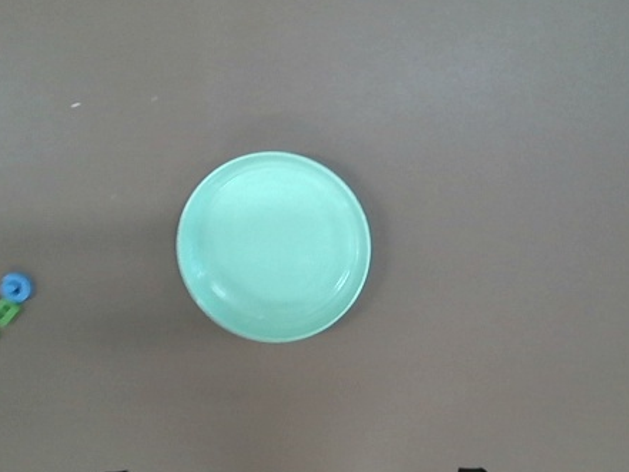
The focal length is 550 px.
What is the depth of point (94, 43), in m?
0.547
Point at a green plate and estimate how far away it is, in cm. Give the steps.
Pixel: (273, 237)
Opposite edges: (206, 178), (342, 315)
Size in pixels = √((342 − 206)² + (315 − 178)²) = 193 px
True size ≈ 19.8 cm
Depth = focal length × true size / size in pixels = 550 × 19.8 / 193 = 56.4 cm
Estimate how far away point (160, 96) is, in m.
0.558
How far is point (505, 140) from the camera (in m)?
0.561
